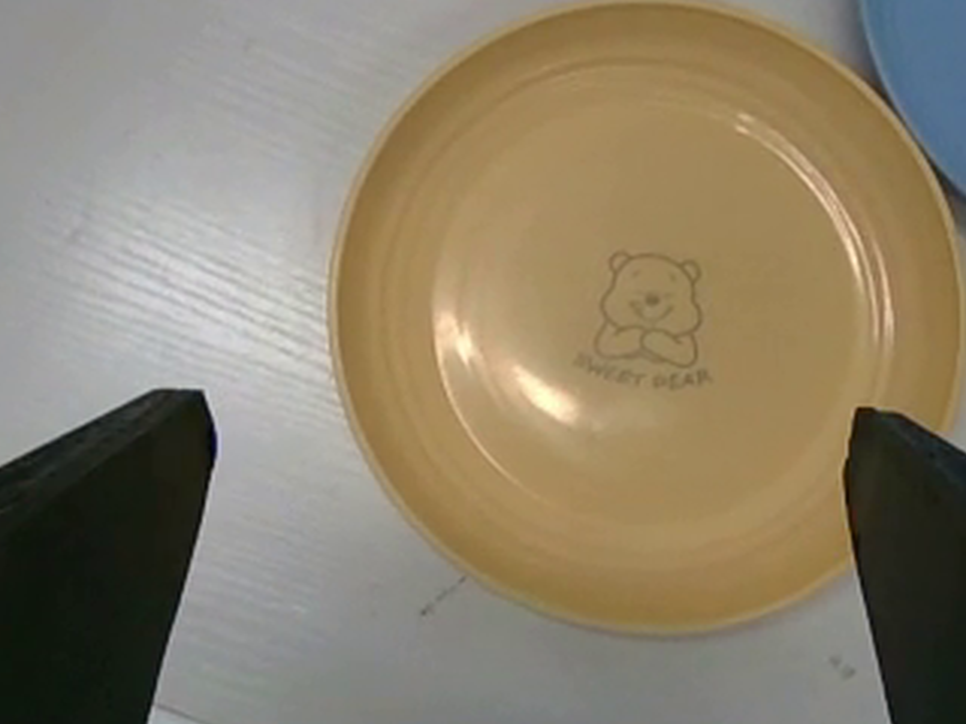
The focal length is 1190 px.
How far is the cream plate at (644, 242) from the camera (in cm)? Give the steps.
Actual size ≈ 19.7 cm
Edge pixels: (462, 568), (822, 55)
Size in pixels = √((822 - 462)² + (568 - 55)²) = 627 px
Distance = focal length · actual size / size in pixels = 1190 · 19.7 / 627 = 37.4 cm
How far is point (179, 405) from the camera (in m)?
0.142
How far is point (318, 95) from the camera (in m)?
0.392
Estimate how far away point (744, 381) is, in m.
0.384
